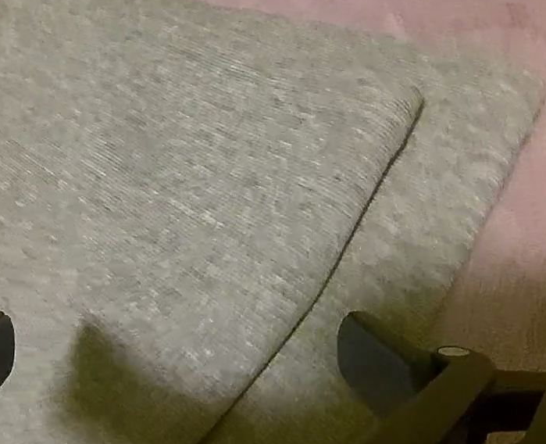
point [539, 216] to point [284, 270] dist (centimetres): 8
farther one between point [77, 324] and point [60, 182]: point [60, 182]
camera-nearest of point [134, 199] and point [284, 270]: point [284, 270]
